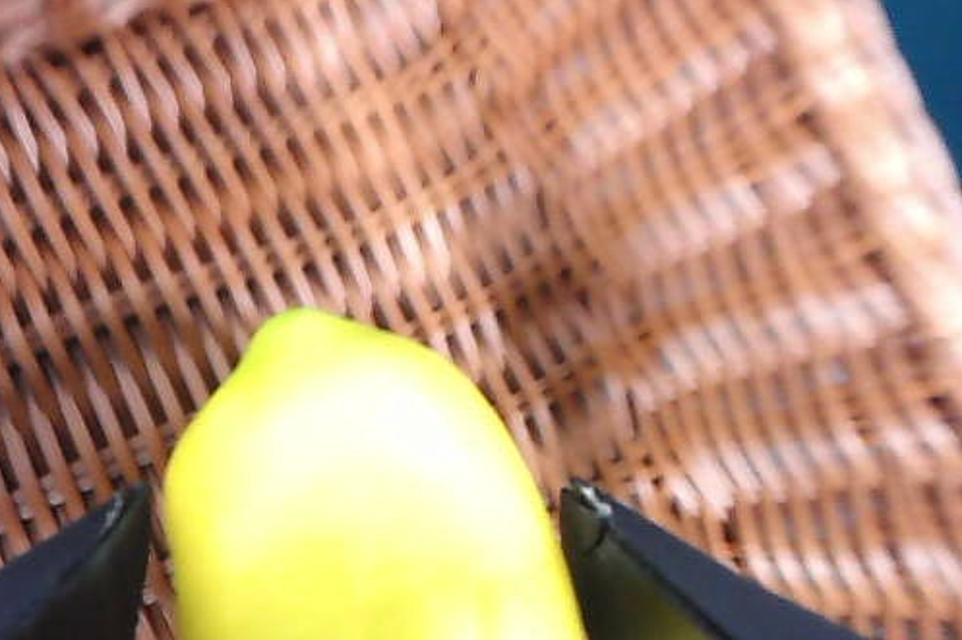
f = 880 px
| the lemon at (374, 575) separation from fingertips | 3.0cm |
